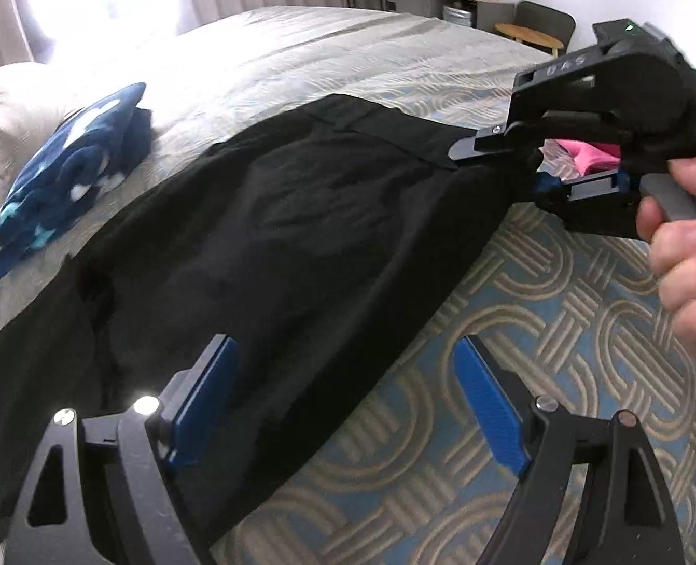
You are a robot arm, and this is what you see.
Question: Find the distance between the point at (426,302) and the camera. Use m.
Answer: 0.146

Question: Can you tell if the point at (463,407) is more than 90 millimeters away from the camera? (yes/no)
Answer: yes

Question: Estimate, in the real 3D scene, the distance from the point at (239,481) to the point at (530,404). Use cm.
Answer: 11.3

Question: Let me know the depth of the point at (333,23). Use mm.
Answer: 544

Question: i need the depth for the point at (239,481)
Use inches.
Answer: 4.3

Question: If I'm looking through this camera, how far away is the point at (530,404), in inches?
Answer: 2.8

